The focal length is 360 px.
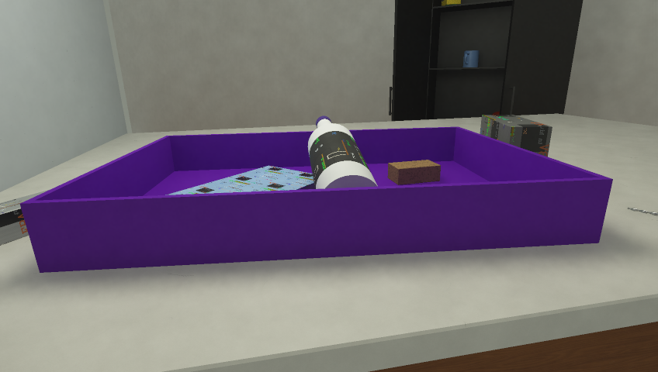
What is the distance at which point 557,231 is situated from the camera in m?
0.40

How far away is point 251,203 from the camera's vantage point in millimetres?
366

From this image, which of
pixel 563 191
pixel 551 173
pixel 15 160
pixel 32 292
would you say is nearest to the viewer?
pixel 32 292

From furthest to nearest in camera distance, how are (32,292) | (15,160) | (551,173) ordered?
1. (15,160)
2. (551,173)
3. (32,292)

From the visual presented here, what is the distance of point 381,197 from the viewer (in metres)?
0.37

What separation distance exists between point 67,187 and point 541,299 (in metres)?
0.49

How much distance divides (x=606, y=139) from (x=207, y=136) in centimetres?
103.0

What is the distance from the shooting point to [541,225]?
1.305 ft

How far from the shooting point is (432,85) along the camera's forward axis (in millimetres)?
2134

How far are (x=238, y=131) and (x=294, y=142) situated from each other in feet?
1.93

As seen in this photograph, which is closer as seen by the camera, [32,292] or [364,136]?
[32,292]

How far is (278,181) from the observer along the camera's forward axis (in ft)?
1.94

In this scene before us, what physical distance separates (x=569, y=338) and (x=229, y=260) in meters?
1.42

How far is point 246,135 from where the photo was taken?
73.3 centimetres

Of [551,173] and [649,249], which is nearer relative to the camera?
[649,249]

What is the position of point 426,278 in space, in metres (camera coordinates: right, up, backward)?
(0.093, -0.088, -0.347)

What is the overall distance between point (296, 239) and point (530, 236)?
257 mm

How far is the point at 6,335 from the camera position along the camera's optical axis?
0.28 metres

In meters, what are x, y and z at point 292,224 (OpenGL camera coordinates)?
(-0.037, -0.040, -0.376)

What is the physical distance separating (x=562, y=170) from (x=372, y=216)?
259 millimetres

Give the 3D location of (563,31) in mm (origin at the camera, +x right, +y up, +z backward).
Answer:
(1060, 699, -1645)

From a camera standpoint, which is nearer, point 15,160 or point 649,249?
point 649,249

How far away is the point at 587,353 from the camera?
1242 mm
